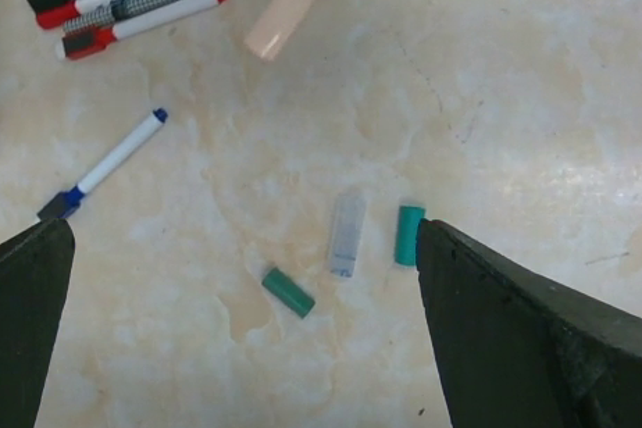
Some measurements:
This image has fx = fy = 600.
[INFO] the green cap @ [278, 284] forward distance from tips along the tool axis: 8.1cm
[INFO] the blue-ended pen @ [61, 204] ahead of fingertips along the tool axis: 13.5cm
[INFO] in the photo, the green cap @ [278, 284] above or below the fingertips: below
